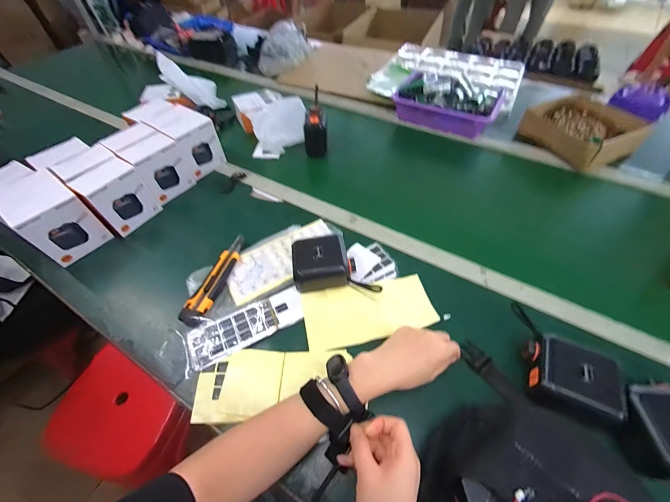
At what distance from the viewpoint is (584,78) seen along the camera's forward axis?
1.806 m

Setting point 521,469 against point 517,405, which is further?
point 517,405

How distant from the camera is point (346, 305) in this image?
18.33 inches

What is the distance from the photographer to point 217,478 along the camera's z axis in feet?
0.930

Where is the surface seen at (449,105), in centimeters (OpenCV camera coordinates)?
(30.7, -39.2, 76.7)

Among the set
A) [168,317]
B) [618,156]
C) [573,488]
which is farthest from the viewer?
[618,156]

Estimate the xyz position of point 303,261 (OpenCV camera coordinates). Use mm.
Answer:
(-51, 18, 461)

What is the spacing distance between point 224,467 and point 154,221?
52.3 cm

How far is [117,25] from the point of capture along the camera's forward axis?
60.70 inches

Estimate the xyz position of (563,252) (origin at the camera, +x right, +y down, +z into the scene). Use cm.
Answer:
(73.1, 0.5, 91.4)

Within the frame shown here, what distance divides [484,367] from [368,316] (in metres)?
0.179

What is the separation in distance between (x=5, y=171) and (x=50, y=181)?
0.104m

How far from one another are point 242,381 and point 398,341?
224 mm

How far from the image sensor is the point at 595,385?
13.62 inches

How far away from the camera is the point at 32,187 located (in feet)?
1.704

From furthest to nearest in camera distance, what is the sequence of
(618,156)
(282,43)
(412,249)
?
(282,43) > (618,156) > (412,249)

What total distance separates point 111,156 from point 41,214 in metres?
0.164

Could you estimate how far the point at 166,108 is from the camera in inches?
26.82

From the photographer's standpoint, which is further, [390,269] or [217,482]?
[390,269]

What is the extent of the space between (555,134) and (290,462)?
85.6 centimetres

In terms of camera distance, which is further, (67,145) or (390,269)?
(67,145)

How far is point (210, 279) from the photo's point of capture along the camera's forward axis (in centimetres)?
49.2

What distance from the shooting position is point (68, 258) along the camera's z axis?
0.539 metres
